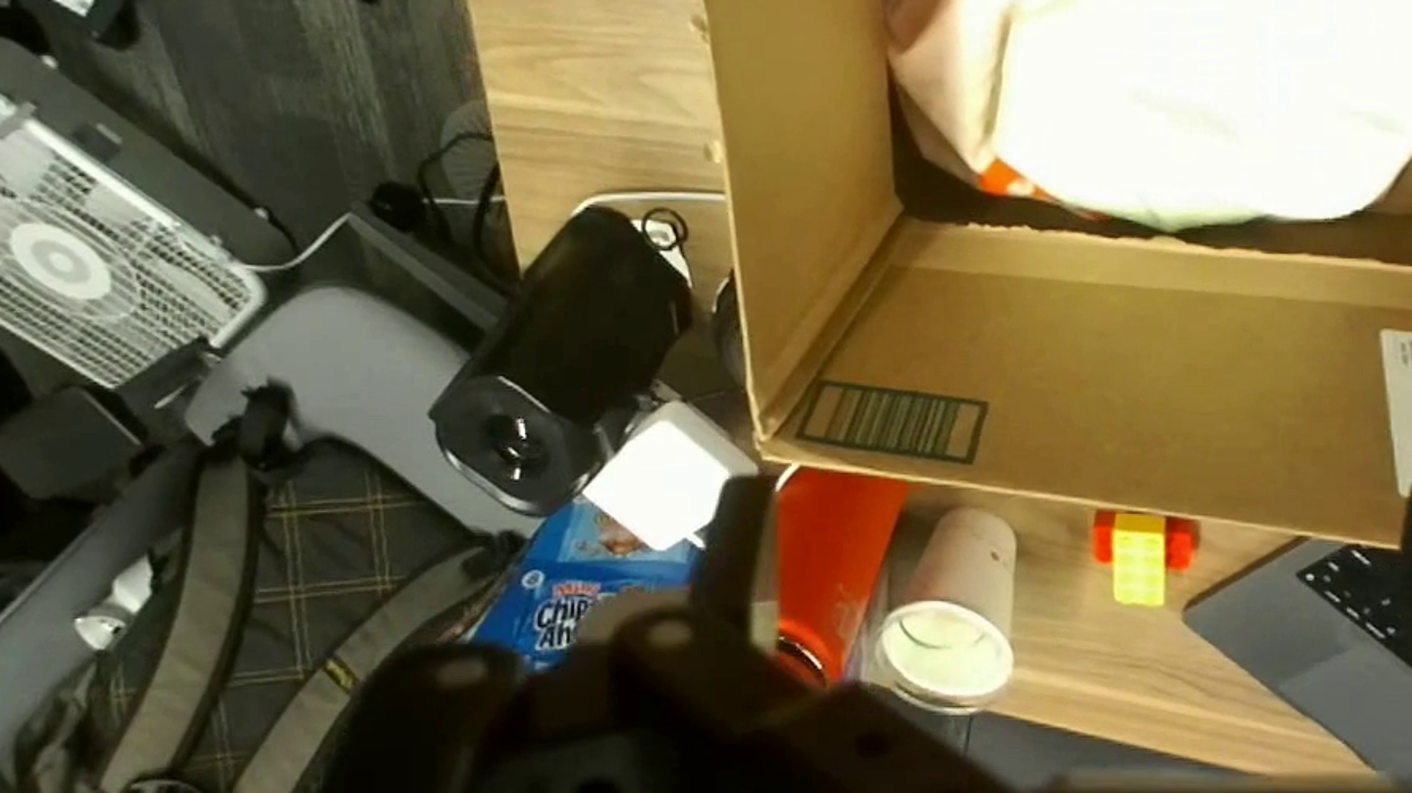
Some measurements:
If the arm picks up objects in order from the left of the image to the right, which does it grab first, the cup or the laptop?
the cup
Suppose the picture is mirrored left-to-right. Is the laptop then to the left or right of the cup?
left
